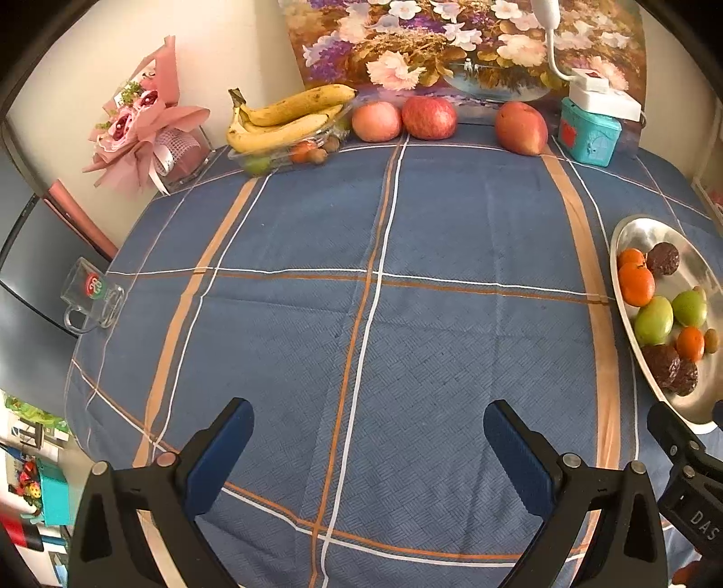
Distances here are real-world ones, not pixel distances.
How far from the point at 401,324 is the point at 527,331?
0.100 m

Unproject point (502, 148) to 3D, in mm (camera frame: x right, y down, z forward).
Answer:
(183, -227, 288)

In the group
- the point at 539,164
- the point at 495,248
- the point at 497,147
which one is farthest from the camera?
the point at 497,147

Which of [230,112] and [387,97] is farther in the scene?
[230,112]

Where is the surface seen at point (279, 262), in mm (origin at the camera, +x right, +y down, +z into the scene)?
(-89, -57, 271)

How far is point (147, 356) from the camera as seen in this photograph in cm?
26.1

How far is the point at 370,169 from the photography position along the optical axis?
310 millimetres

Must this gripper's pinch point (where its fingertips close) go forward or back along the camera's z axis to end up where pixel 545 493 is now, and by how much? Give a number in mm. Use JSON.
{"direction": "back", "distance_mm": 75}

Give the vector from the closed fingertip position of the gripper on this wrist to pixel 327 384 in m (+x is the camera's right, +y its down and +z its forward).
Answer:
(-0.029, 0.015, 0.074)

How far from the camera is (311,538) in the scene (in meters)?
0.150

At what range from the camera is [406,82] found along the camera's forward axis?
0.302m

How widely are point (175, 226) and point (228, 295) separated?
252mm

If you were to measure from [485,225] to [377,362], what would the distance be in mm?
163

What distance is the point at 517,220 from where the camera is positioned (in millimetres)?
230

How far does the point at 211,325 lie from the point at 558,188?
0.409m

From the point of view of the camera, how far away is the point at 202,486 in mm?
61

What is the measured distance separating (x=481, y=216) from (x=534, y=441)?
226mm

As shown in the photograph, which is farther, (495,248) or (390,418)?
(495,248)

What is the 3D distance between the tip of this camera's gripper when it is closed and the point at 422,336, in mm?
89

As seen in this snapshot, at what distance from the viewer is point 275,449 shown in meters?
0.188

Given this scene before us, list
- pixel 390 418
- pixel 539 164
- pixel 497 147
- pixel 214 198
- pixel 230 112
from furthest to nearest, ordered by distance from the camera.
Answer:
pixel 230 112 > pixel 214 198 > pixel 497 147 > pixel 539 164 > pixel 390 418

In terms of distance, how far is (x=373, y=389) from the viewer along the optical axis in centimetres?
19.6

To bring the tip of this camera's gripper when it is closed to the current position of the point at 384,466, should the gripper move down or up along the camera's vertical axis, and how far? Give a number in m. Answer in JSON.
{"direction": "down", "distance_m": 0.065}

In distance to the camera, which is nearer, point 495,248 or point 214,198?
point 495,248

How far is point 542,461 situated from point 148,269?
510 mm

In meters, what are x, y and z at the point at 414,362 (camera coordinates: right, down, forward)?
(0.035, 0.032, 0.199)

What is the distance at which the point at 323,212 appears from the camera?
0.955 ft
